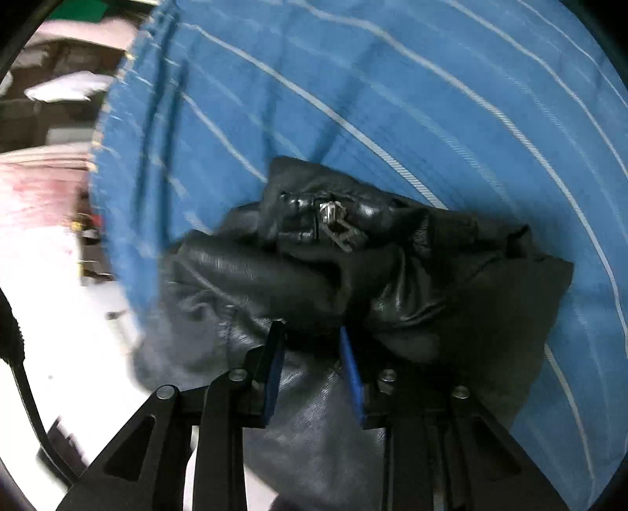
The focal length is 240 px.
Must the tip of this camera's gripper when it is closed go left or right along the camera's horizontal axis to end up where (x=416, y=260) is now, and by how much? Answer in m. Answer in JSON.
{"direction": "right", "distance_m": 0.037}

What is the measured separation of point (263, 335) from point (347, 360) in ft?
0.144

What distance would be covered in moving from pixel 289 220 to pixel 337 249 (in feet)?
0.081

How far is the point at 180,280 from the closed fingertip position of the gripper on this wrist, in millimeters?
88

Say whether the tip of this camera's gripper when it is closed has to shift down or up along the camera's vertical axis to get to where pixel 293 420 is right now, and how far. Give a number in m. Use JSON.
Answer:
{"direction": "down", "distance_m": 0.045}

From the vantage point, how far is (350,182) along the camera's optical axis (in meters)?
0.094

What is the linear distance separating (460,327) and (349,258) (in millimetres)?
50

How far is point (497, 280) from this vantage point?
71 millimetres

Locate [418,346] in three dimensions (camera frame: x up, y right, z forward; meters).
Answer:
(-0.031, 0.039, 0.081)

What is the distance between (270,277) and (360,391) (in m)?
0.056

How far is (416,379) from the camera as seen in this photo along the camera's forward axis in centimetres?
6.6

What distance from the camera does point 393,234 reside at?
0.288 ft

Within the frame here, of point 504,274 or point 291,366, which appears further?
point 291,366

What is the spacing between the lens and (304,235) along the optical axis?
0.102 meters

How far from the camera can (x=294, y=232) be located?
0.337ft

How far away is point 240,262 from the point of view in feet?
0.332

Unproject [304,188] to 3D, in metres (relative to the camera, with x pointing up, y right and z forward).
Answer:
(0.032, -0.005, 0.098)

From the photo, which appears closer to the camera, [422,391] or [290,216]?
[422,391]

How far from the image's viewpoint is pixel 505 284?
2.72 inches

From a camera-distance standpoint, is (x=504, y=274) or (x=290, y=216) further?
(x=290, y=216)

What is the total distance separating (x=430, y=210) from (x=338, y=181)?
0.039 metres

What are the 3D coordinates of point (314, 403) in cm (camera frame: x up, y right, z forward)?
(-6.6, -0.1, 10.1)

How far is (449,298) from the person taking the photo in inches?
3.09

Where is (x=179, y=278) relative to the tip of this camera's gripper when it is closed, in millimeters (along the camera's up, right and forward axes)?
(27, -84, 2)

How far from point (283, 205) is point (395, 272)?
5.3cm
